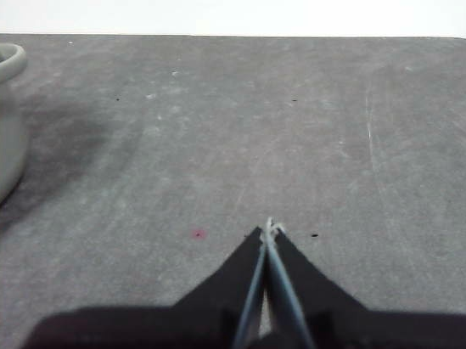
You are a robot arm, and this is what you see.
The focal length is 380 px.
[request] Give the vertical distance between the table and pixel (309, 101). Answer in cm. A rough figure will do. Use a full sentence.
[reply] Relative to the table, the height of pixel (309, 101) is 0 centimeters.
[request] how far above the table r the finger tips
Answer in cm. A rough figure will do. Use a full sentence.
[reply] The fingertips are 11 centimeters off the table.
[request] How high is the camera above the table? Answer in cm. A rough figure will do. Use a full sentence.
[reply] The camera is 21 centimeters above the table.
